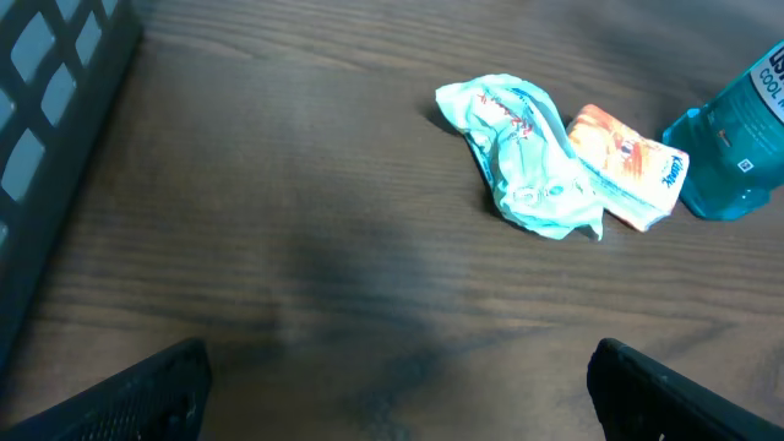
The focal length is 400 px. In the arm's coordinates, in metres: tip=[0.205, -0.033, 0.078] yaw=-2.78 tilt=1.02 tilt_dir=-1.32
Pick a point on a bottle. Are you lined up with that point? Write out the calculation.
Bottle: at (728, 134)
Where the gripper would land if it went straight down: (353, 405)
Error right in the image ≈ 0.213 m
Error up in the image ≈ 0.150 m
Image right, in the arm's axes = (cos(yaw), sin(yaw)) = (cos(-2.78), sin(-2.78)) = (-0.935, -0.354)
Image up, in the arm's axes = (-sin(yaw), cos(yaw)) = (0.354, -0.935)
Move = error right × image right + error up × image up = 0.213 × (-0.935, -0.354) + 0.150 × (0.354, -0.935) = (-0.146, -0.216) m
Target = tip + move = (0.205, -0.033) + (-0.146, -0.216) = (0.059, -0.249) m
Length of the move = √((-0.146)² + (-0.216)²) = 0.261 m
Lined up (within 0.02 m)? 0.261 ≥ 0.02, so no
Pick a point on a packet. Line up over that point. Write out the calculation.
Packet: at (499, 109)
Where the gripper would land if it went straight down: (353, 405)
Error right in the image ≈ 0.069 m
Error up in the image ≈ 0.150 m
Image right, in the arm's axes = (cos(yaw), sin(yaw)) = (cos(-2.78), sin(-2.78)) = (-0.935, -0.354)
Image up, in the arm's axes = (-sin(yaw), cos(yaw)) = (0.354, -0.935)
Move = error right × image right + error up × image up = 0.069 × (-0.935, -0.354) + 0.150 × (0.354, -0.935) = (-0.011, -0.165) m
Target = tip + move = (0.205, -0.033) + (-0.011, -0.165) = (0.194, -0.198) m
Length of the move = √((-0.011)² + (-0.165)²) = 0.165 m
Lined up before the move (within 0.02 m)? 0.165 ≥ 0.02, so no
